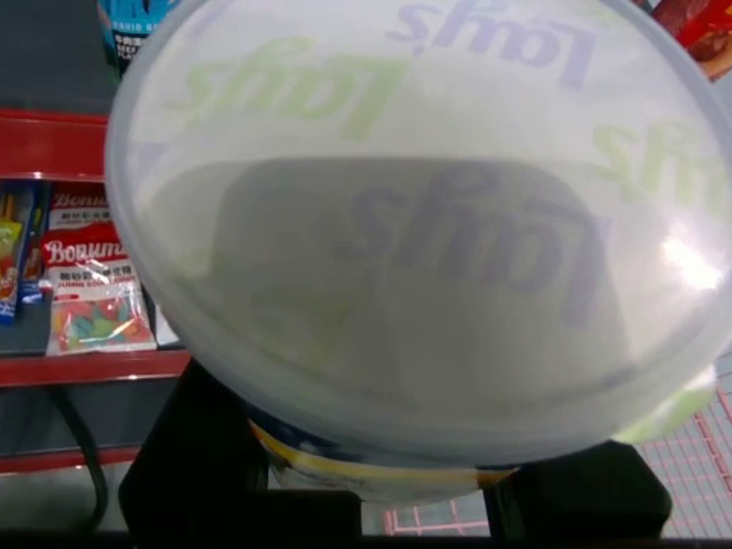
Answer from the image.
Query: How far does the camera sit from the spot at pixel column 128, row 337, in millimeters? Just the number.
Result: 618
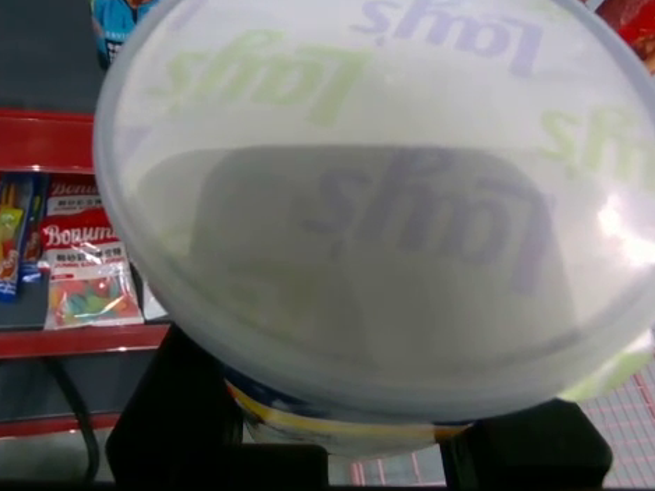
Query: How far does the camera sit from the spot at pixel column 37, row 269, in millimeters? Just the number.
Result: 615
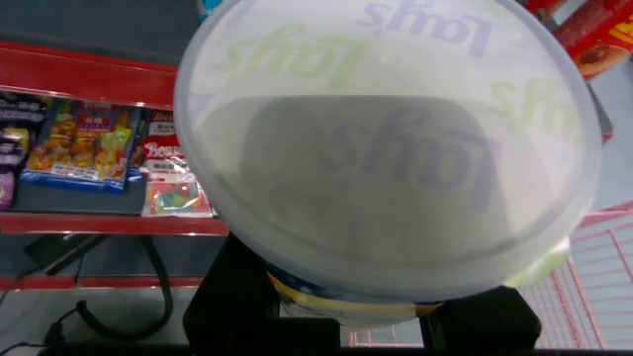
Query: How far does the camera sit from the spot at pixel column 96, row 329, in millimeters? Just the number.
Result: 896
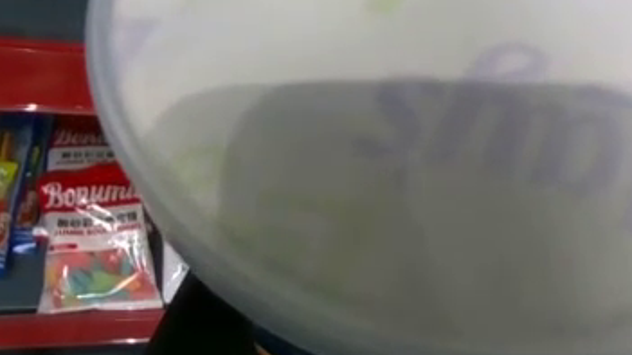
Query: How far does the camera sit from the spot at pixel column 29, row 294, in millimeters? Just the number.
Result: 661
